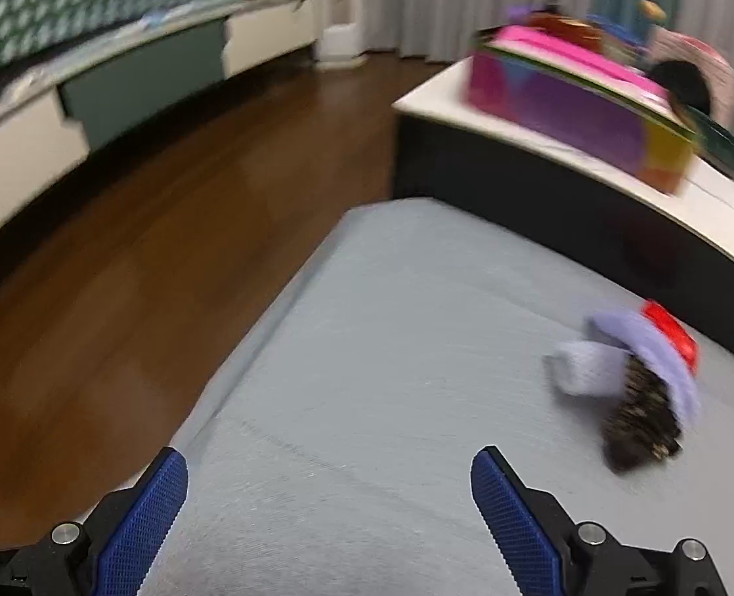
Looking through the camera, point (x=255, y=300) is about 0.77 metres away.
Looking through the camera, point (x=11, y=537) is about 0.39 metres away.
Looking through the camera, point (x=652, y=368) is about 0.20 metres away.
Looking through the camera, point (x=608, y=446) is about 0.24 metres away.
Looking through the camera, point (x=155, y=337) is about 0.69 metres away.
